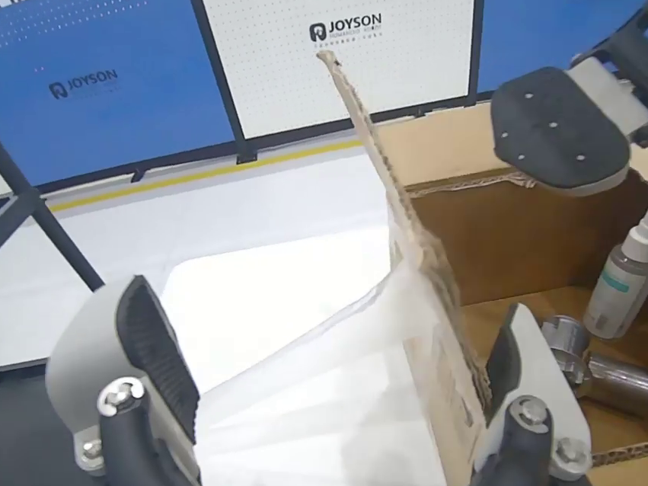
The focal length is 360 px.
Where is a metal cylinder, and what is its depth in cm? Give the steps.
Location: (621, 385)
Opposite edges: (614, 407), (628, 364)
Size in the image = sqrt((628 - 614)^2 + (407 - 364)^2) = 45 px
Physical size: about 3.7 cm
Depth = focal length * physical size / size in the image = 360 * 3.7 / 45 = 29.6 cm
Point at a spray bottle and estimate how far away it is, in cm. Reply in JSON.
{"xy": [632, 267], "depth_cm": 28.4}
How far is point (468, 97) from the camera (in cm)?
229.0
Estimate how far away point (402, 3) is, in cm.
192.3
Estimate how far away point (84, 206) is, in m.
2.243
